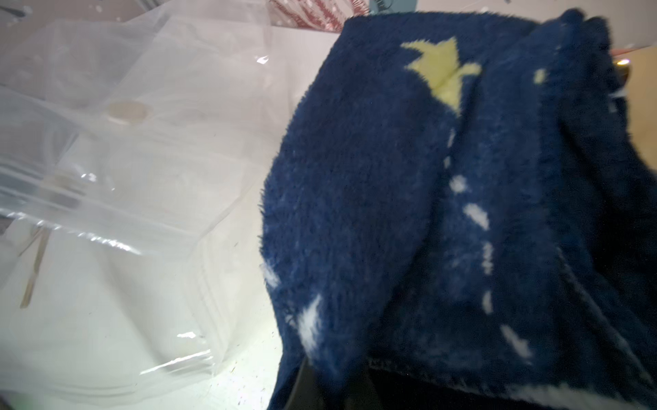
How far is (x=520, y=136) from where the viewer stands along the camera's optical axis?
0.13 meters

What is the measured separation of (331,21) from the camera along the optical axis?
48.1cm

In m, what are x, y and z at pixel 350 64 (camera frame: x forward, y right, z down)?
(0.189, 0.017, -0.106)

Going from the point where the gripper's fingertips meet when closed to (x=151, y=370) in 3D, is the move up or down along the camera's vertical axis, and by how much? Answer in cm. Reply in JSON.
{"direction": "down", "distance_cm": 14.8}

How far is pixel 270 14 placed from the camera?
19.88 inches

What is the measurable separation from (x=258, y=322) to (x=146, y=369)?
0.505 feet

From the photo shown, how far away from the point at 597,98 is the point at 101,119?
721 mm

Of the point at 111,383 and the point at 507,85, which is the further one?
the point at 111,383

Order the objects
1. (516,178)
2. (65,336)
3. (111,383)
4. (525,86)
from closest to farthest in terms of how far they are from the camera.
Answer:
(516,178)
(525,86)
(111,383)
(65,336)

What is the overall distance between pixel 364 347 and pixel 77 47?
0.77 metres

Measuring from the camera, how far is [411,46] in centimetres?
18.7

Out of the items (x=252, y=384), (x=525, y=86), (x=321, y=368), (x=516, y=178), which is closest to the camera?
(x=321, y=368)

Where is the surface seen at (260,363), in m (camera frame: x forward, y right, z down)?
(0.276, -0.083, 0.180)

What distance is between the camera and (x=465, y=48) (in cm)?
17.6

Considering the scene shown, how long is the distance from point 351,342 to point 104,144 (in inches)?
23.37

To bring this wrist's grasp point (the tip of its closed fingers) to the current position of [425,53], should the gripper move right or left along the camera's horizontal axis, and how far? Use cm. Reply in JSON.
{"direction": "right", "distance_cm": 7.4}

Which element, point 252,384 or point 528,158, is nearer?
point 528,158

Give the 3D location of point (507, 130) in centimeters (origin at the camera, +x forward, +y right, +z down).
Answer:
(12.9, 10.0, -3.8)

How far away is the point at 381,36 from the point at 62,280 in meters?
0.54

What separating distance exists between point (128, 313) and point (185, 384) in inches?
5.03

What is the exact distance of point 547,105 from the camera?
0.13 meters

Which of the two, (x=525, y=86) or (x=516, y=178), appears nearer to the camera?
(x=516, y=178)

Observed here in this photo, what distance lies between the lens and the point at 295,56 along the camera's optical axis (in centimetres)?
44.8

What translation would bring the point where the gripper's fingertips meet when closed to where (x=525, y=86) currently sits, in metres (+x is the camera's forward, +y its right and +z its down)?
(0.047, 0.121, -0.118)

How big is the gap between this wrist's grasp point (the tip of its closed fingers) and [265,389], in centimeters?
24.1

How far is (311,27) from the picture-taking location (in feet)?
1.65

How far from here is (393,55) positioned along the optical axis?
7.29 inches
